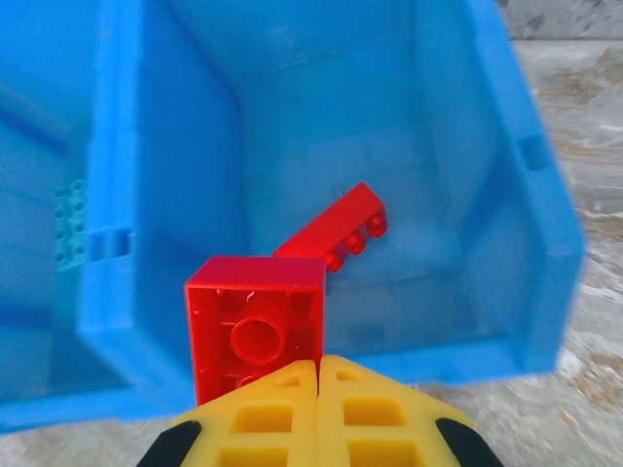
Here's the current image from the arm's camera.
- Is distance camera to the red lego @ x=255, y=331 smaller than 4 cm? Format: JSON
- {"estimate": false}
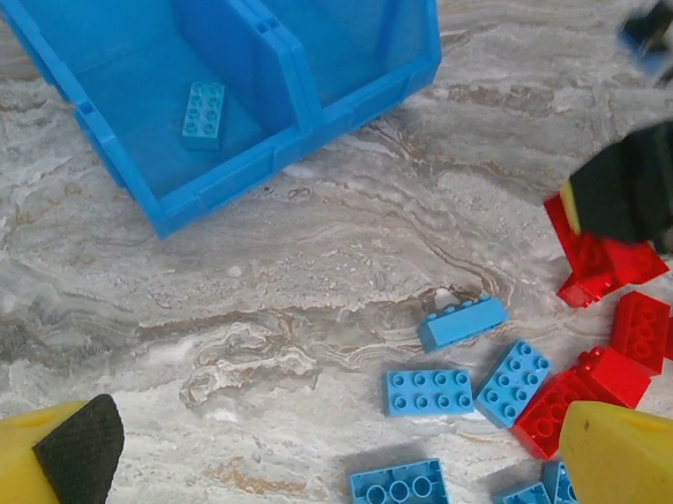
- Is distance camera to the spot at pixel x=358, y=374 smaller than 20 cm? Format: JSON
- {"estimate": false}
